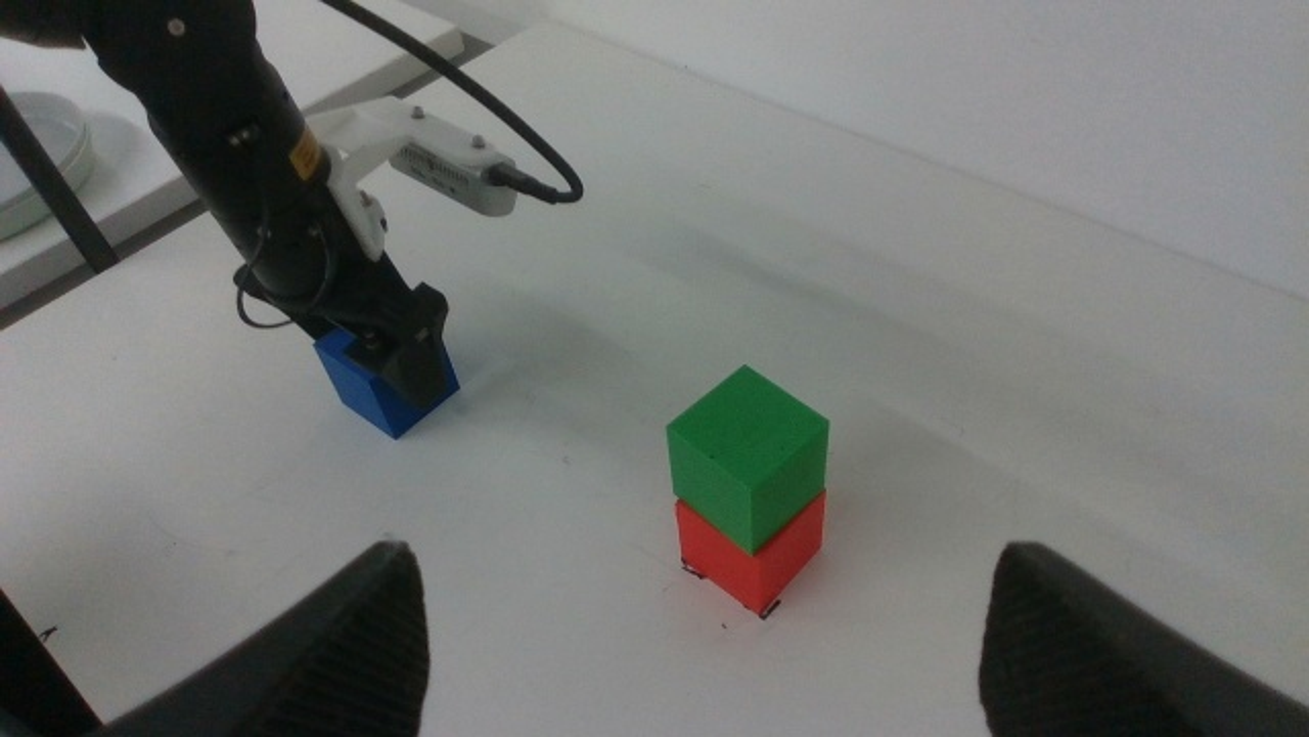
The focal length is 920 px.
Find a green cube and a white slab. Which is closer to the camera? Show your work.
Green cube: pixel (747, 439), depth ≈ 38.5 cm
White slab: pixel (1052, 377), depth ≈ 53.0 cm
Comparison: 38.5 < 53.0
Answer: green cube
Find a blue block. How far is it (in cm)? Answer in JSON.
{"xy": [371, 398], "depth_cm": 51.3}
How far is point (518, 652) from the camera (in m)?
0.44
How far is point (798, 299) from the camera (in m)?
0.58
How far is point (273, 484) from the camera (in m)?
0.52
